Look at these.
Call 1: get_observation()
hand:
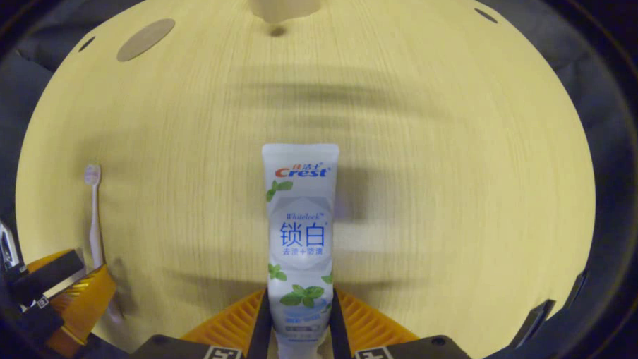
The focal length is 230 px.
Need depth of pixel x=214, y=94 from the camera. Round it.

16cm.

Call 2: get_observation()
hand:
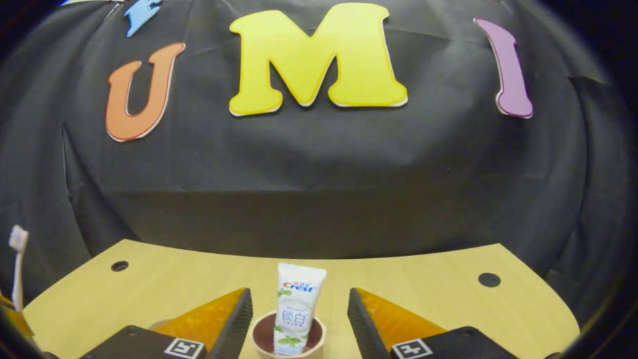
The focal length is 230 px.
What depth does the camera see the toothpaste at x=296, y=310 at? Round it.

19cm.

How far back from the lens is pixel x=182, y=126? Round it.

43cm.

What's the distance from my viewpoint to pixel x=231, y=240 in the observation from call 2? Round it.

50cm.

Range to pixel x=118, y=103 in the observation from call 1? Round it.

16cm.

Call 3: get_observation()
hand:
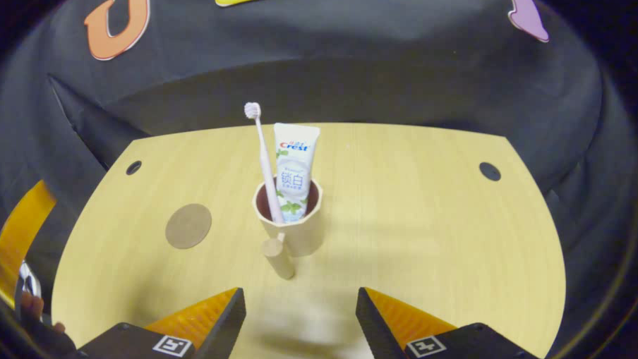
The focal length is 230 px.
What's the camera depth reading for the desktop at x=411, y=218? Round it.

34cm.

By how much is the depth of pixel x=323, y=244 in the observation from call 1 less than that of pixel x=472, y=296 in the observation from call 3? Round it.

12cm.

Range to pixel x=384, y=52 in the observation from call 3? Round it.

35cm.

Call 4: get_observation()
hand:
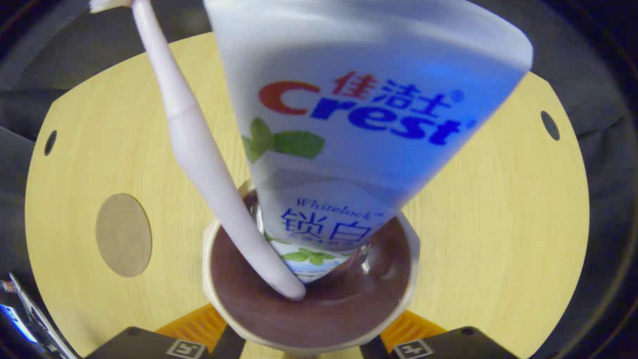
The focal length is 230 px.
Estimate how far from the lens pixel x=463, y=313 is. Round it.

15cm.

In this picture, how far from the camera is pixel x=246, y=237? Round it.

7cm.

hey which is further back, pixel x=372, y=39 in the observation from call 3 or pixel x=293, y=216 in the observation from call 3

Pixel x=372, y=39 in the observation from call 3.

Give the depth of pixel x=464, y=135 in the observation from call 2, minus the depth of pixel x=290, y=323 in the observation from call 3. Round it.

16cm.

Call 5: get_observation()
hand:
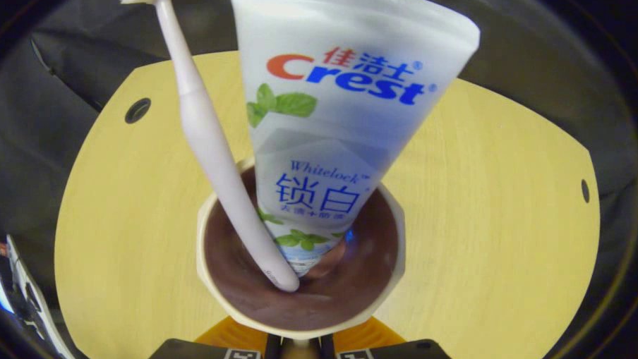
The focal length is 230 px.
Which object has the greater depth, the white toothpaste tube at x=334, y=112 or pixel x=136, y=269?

Pixel x=136, y=269.

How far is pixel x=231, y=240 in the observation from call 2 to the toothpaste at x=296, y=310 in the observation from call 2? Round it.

37cm.

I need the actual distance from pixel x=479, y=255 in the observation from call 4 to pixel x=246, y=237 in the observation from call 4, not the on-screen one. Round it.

22cm.

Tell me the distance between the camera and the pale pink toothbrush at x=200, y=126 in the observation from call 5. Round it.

6cm.

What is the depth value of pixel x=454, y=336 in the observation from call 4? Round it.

6cm.

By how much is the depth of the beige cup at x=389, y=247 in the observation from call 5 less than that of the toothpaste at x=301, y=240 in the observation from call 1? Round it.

3cm.

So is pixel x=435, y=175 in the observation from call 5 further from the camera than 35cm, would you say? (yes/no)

No.

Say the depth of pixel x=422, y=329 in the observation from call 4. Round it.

7cm.

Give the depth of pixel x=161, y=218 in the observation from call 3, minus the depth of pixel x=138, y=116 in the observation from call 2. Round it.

-8cm.

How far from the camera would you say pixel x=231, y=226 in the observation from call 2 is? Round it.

49cm.

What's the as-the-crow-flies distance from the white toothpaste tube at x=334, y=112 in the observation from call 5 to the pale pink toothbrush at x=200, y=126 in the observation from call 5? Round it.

4cm.

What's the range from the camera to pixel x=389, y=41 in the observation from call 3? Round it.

33cm.

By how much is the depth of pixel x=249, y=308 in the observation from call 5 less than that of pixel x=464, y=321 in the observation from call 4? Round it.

8cm.

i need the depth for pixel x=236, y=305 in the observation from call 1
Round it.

10cm.

